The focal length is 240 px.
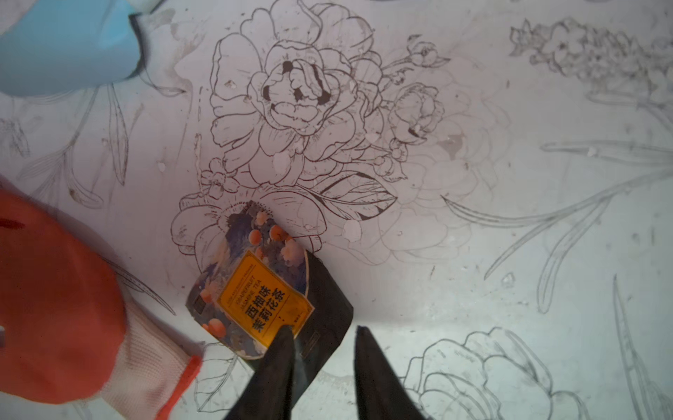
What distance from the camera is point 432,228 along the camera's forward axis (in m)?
0.133

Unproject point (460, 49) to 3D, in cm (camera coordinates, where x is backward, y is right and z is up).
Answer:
(-12.9, 7.5, 8.1)

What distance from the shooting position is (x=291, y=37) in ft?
0.460

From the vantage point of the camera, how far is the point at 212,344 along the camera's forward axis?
15.1 cm

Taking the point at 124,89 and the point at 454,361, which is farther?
the point at 124,89

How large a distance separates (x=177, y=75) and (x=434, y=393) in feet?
0.780

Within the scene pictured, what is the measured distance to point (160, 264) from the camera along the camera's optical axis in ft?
0.504

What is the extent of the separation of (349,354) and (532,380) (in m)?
0.100

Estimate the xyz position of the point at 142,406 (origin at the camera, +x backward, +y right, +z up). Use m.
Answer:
(-0.149, -0.116, -0.119)

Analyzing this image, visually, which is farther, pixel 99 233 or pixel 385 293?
pixel 99 233

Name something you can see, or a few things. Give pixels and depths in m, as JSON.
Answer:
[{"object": "orange glove", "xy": [54, 291], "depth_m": 0.153}, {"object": "eighth tea bag", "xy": [254, 295], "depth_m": 0.112}]

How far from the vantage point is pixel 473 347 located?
132mm

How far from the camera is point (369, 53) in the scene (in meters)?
0.135

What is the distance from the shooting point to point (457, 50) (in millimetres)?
130

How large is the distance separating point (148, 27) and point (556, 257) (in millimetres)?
273

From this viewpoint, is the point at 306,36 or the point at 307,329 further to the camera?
the point at 306,36

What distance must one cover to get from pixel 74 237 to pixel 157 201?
2.29 inches

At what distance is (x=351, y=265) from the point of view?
13.8 cm
